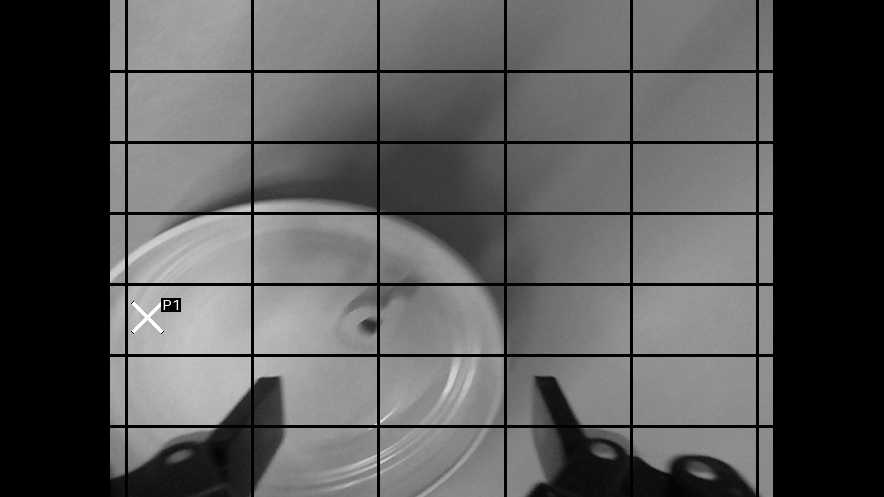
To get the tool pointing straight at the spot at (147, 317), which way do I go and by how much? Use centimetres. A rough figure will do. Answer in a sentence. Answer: To face the spot at (147, 317) head-on, the hand should translate 12 cm left and 1 cm up.
